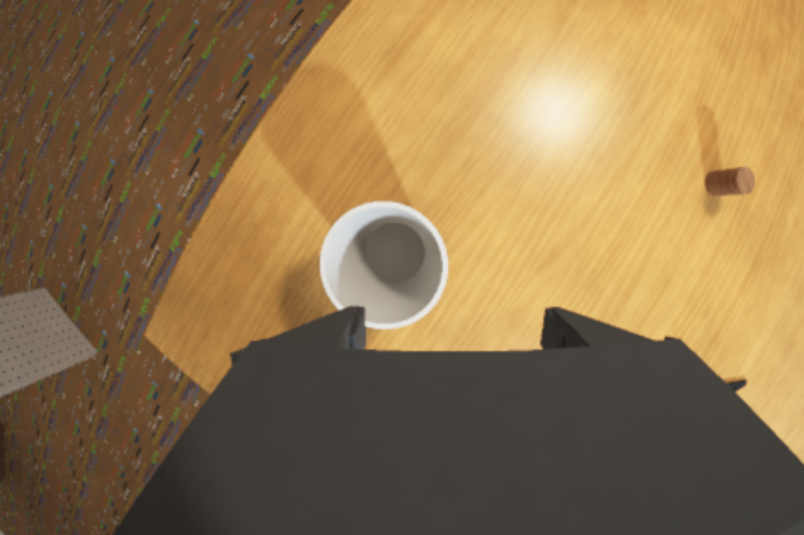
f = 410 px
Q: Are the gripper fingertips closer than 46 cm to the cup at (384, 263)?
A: yes
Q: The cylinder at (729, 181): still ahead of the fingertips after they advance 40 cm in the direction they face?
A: no
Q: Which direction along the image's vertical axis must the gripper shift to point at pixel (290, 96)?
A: up
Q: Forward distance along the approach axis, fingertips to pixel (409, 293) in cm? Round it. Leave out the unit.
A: 14
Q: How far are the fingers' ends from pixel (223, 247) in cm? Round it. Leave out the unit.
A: 26
